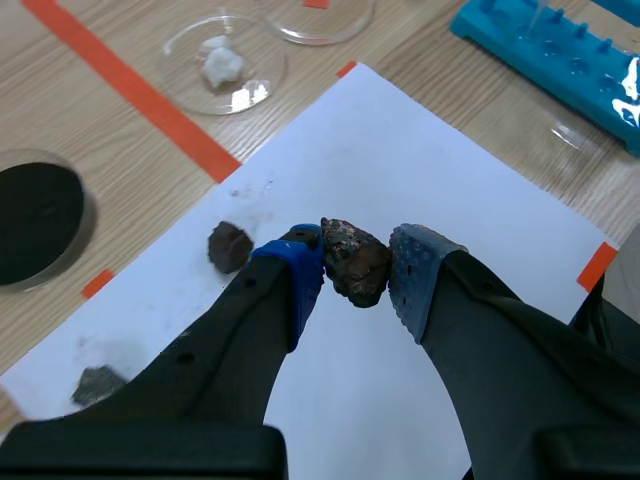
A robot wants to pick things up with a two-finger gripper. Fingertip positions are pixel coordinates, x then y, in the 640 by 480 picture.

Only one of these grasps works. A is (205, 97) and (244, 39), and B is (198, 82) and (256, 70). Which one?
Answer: B

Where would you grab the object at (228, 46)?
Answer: [[209, 33], [236, 98]]

